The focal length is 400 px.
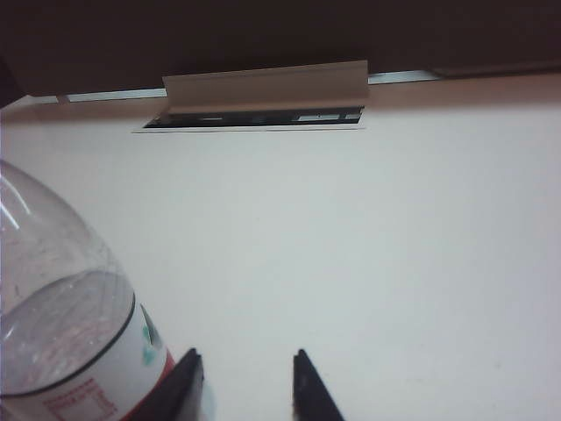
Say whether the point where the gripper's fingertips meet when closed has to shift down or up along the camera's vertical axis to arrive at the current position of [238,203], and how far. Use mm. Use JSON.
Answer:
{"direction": "up", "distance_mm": 44}

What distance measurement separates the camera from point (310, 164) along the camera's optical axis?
501mm

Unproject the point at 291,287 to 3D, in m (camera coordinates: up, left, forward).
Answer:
(-0.066, -0.005, 0.340)

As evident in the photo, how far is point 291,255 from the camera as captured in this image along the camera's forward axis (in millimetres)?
372

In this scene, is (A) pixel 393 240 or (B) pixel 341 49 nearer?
(A) pixel 393 240

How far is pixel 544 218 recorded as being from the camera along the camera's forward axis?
34.5 centimetres

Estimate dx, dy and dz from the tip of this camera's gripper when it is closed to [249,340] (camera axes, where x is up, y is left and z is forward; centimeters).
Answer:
(-6.3, 1.9, 20.8)

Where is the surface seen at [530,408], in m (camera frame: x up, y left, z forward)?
(-0.114, -0.140, 0.228)

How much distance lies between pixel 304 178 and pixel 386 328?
0.754ft

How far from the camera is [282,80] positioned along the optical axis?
660 millimetres

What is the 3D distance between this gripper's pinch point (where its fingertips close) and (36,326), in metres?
0.11

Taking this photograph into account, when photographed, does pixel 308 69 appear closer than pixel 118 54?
Yes

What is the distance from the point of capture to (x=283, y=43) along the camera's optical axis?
647mm

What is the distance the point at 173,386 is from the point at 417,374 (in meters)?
0.22

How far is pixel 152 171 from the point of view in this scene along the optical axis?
574 mm

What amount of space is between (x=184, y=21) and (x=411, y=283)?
588 mm

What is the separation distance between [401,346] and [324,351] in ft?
0.17

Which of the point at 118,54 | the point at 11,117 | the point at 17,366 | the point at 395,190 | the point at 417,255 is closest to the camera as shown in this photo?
the point at 17,366

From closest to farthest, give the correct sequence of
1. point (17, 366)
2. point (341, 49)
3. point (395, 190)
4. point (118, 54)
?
1. point (17, 366)
2. point (395, 190)
3. point (341, 49)
4. point (118, 54)

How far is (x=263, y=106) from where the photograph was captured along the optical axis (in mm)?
688

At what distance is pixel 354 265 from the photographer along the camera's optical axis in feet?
1.13

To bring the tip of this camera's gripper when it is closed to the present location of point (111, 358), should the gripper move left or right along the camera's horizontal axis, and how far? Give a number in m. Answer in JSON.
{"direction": "left", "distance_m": 0.058}

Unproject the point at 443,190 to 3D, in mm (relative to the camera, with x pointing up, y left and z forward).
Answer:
(19, -159, 405)

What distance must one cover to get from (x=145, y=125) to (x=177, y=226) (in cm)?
35.0

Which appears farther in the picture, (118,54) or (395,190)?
(118,54)

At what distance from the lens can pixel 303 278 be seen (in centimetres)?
34.4

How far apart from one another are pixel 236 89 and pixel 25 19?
18.46 inches
